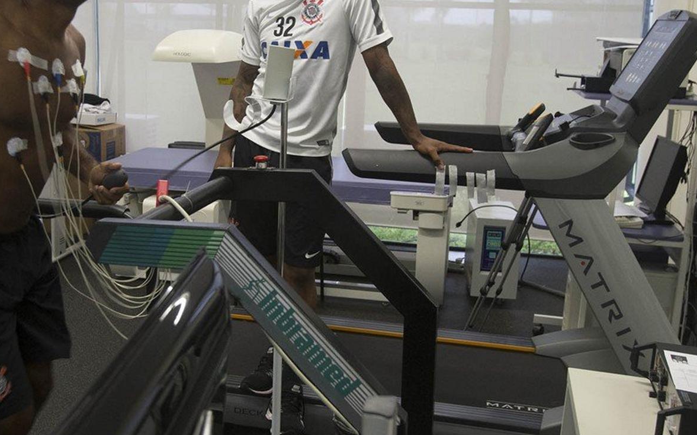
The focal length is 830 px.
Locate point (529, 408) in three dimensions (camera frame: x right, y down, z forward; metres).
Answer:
(0.63, 0.67, 2.93)

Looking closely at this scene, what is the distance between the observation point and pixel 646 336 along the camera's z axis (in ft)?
8.86

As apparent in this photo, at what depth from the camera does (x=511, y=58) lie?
19.4 ft

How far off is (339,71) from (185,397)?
111 inches

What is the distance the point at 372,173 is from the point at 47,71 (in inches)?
45.8

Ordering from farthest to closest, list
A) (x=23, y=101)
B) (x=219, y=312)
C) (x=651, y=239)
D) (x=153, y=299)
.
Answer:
(x=651, y=239)
(x=153, y=299)
(x=23, y=101)
(x=219, y=312)

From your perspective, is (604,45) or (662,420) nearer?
(662,420)

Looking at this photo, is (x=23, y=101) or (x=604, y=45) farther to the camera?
(x=604, y=45)

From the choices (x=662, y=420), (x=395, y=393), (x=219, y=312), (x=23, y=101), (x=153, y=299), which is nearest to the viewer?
(x=219, y=312)

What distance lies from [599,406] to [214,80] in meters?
3.52

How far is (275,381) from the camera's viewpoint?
2.07m

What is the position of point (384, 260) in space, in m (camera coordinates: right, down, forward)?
(0.08, 0.10, 1.91)

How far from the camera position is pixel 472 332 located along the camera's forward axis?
11.6 feet

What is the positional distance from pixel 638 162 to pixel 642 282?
3.31 metres

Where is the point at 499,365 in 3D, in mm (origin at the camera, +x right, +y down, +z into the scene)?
(584, 577, 3261)

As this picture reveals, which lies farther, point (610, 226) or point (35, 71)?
point (610, 226)

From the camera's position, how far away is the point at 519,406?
2.94 meters

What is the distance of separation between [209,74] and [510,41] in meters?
2.28

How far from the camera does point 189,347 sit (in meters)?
0.59

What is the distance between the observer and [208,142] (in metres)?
5.03

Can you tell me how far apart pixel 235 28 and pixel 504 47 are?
1.94m

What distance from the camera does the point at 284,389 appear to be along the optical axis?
2907mm

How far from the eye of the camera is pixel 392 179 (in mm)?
2756
